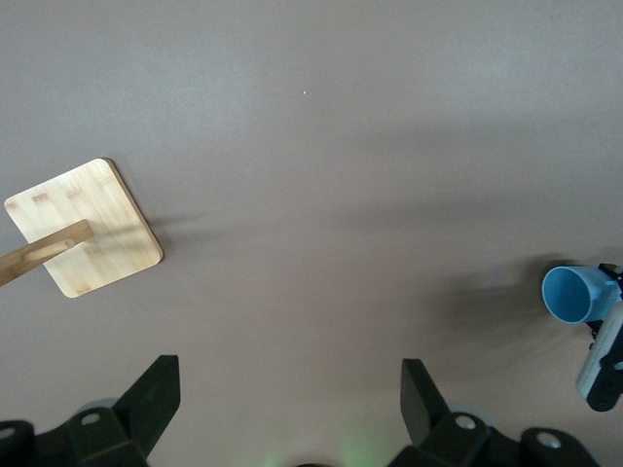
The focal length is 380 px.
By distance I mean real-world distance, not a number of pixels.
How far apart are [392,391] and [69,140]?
60.5cm

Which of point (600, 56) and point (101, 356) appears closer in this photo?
point (600, 56)

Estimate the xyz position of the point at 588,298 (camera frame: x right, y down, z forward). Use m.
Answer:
(0.357, 0.079, 0.487)

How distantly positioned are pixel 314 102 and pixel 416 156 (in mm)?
152

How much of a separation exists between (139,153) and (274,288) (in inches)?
10.30

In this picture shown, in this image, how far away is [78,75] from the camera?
1.534 feet

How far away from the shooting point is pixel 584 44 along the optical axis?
467 mm

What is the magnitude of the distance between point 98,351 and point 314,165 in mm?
445

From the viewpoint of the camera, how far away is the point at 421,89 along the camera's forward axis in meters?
0.480

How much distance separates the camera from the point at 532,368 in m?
0.612

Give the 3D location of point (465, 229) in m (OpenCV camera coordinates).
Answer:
(0.216, -0.012, 0.538)

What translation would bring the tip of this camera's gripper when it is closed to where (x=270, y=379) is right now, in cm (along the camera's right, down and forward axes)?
(-6.2, 16.9, 44.6)

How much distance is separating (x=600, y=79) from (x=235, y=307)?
583mm

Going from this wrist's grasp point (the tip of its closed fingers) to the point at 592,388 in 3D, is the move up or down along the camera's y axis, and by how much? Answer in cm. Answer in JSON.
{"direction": "down", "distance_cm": 10.0}

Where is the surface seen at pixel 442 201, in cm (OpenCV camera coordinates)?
(17.8, -5.0, 52.5)

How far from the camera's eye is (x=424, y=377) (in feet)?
0.433

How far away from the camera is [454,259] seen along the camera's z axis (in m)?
0.552

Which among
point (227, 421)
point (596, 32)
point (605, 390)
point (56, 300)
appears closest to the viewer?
point (605, 390)

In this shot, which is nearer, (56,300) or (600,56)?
(600,56)

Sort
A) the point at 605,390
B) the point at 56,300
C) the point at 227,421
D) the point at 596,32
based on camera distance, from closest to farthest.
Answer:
the point at 605,390
the point at 596,32
the point at 56,300
the point at 227,421

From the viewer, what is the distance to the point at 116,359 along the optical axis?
59.4 cm

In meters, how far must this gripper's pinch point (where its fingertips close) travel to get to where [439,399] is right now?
0.068

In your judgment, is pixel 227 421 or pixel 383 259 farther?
pixel 227 421

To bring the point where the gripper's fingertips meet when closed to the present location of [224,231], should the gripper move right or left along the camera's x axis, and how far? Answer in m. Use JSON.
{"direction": "left", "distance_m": 0.117}

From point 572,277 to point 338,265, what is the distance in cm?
31.9

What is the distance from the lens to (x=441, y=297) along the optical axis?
570 mm

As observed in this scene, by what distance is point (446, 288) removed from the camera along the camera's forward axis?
566mm
